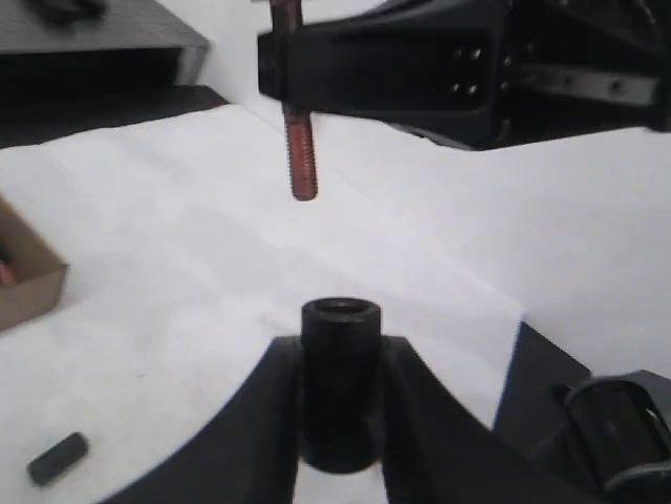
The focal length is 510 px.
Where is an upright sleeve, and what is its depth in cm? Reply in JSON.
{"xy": [341, 390], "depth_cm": 10.3}
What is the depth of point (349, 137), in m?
0.844
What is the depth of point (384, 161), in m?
0.820
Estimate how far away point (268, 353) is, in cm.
10.5
